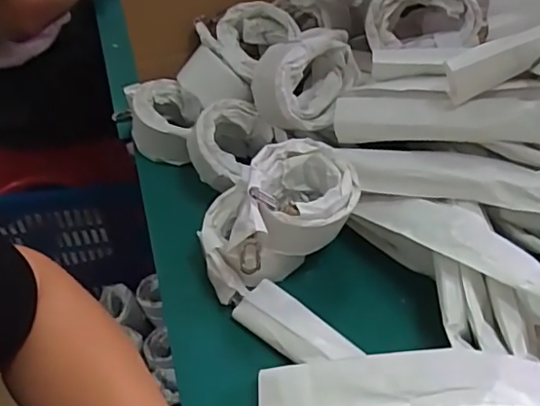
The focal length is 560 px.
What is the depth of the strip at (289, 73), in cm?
55.6
